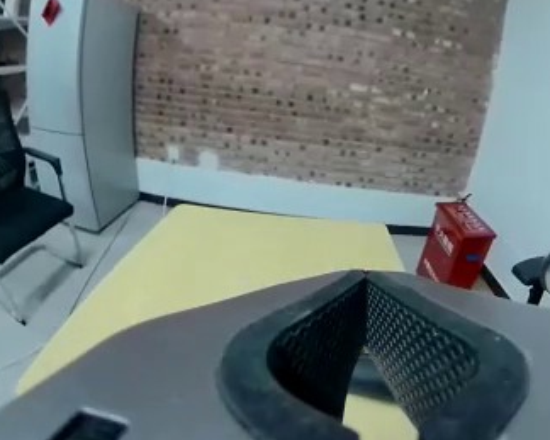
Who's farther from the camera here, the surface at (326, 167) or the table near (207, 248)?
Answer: the surface at (326, 167)
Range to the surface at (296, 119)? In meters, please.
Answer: 1.622 m
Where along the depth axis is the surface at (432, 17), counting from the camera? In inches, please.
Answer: 41.9 in
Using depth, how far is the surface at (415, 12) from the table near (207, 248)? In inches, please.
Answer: 67.5 in
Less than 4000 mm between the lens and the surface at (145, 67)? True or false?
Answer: true
